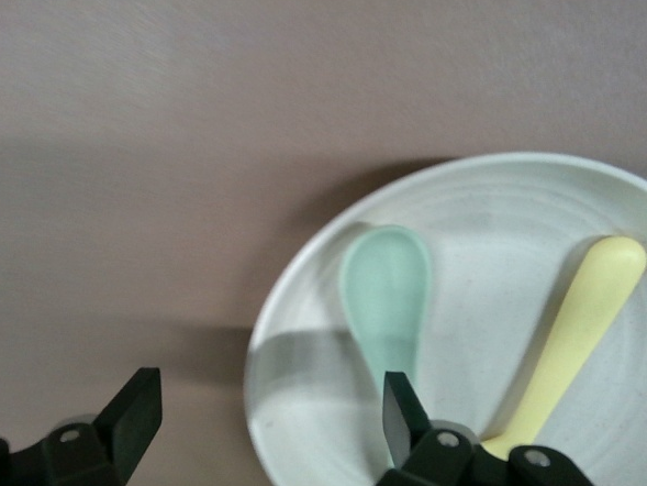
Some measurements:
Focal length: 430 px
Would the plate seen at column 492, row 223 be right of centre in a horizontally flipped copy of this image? no
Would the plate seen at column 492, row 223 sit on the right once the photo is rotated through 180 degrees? no
